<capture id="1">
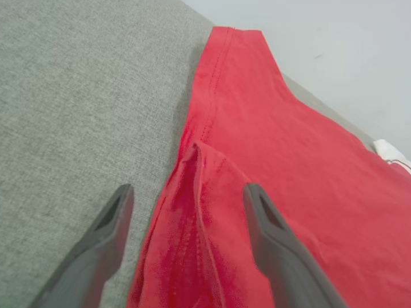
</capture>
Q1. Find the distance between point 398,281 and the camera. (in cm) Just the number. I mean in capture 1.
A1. 21.7

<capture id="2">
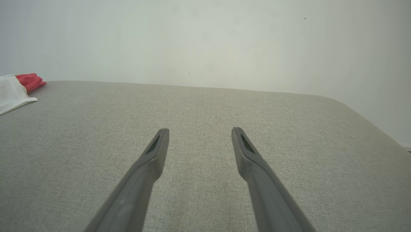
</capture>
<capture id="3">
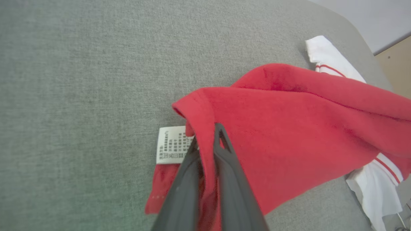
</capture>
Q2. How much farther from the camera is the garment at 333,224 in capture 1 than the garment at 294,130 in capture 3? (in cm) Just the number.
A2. 6.2

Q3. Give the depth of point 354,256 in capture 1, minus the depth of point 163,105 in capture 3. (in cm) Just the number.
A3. 7.8

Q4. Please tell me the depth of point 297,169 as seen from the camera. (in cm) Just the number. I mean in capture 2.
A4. 21.6

